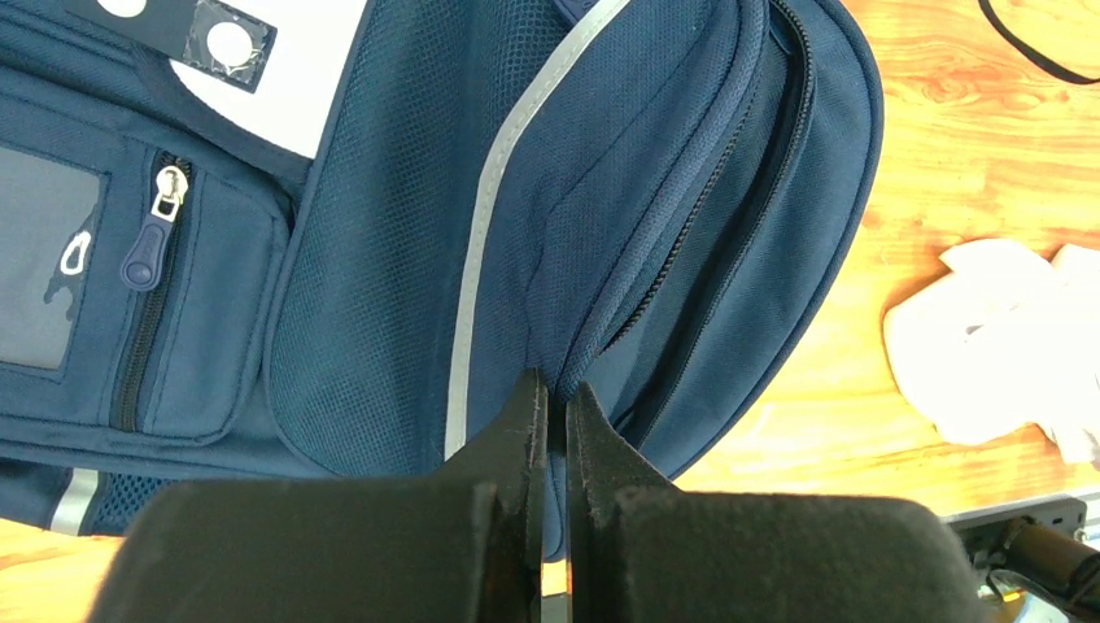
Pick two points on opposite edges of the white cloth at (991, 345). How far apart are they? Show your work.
Physical size ≈ 17.7 cm
Edge pixels: (991, 240), (991, 439)
Size in pixels = 439 - 240 = 199 px
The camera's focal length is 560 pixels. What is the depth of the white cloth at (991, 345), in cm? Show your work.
Depth = focal length · physical size / size in pixels = 560 · 17.7 / 199 = 49.8 cm
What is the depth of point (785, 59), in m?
0.166
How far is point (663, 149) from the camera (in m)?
0.115
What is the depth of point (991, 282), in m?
0.448
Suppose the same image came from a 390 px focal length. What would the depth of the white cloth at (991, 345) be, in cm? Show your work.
Depth = focal length · physical size / size in pixels = 390 · 17.7 / 199 = 34.7 cm
